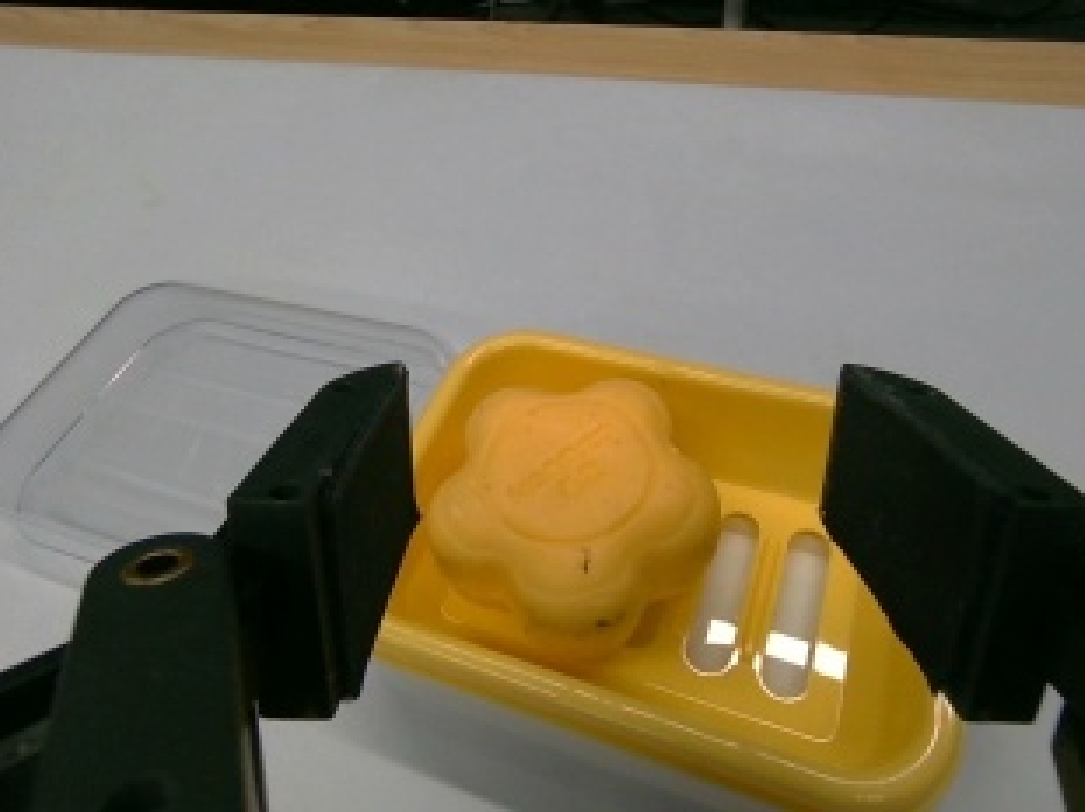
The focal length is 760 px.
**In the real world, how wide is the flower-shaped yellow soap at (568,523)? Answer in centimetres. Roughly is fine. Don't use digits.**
six centimetres

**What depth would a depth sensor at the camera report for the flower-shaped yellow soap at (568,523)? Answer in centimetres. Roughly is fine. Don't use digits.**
sixteen centimetres

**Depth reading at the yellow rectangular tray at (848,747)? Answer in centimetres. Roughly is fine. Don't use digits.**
sixteen centimetres

